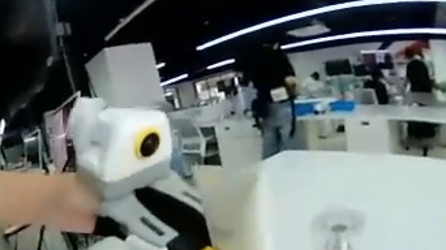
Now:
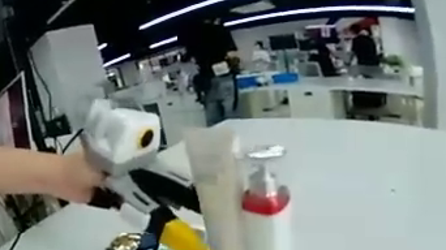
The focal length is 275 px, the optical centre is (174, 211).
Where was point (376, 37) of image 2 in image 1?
[427, 61]
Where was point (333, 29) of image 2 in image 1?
[387, 54]
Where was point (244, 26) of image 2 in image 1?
[300, 50]
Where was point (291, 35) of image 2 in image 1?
[346, 60]
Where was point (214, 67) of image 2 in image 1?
[272, 92]
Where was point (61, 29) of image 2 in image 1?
[119, 46]
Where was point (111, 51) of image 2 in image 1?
[169, 70]
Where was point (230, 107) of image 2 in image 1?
[287, 134]
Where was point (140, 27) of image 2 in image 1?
[197, 48]
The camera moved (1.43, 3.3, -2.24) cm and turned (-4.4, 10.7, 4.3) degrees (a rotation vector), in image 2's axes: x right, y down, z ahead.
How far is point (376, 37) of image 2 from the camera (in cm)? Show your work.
Match in image 1: (427, 61)
Lens distortion: too large to triangulate
Depth by eye ≈ 344.9 cm
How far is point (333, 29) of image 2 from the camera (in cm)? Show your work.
Match in image 1: (387, 54)
Lens distortion: too large to triangulate
Depth by eye ≈ 321.2 cm
